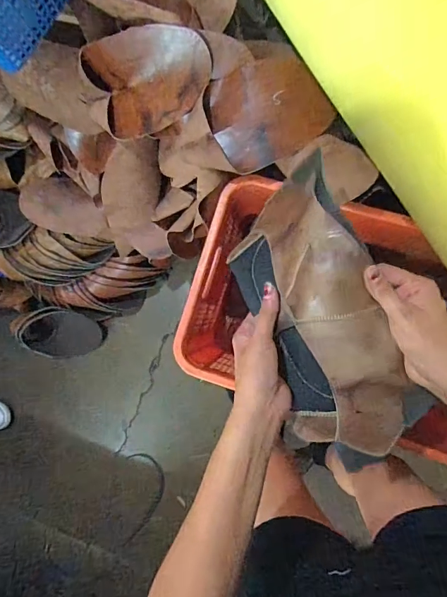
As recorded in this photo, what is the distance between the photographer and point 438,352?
13.89 inches

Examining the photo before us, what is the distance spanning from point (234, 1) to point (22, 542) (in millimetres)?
1482

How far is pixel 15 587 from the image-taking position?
1162mm

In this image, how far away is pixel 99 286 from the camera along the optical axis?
1.181 meters

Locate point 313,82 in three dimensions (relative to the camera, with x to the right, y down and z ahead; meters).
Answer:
(0.137, -0.329, 0.610)

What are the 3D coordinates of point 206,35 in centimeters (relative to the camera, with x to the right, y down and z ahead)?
(-2.7, -41.1, 62.5)

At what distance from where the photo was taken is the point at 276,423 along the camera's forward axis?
1.281 ft

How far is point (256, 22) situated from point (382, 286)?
62.5cm

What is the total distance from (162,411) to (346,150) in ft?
3.276

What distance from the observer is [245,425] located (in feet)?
1.251

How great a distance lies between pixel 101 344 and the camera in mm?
1304

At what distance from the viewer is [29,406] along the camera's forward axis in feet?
4.333

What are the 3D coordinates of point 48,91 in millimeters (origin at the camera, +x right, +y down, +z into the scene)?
(-349, -412, 796)

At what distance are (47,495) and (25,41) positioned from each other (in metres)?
1.253

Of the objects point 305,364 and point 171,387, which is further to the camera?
point 171,387

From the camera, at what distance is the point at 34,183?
1020 millimetres

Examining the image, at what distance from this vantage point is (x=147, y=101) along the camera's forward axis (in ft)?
2.258

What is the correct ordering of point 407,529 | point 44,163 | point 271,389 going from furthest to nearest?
1. point 44,163
2. point 407,529
3. point 271,389

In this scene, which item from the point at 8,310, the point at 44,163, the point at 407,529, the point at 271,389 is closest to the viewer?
the point at 271,389

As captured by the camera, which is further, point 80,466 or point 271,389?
point 80,466

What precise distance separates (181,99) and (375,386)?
551 mm

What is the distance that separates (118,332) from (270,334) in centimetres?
97.7

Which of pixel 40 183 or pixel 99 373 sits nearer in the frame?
pixel 40 183
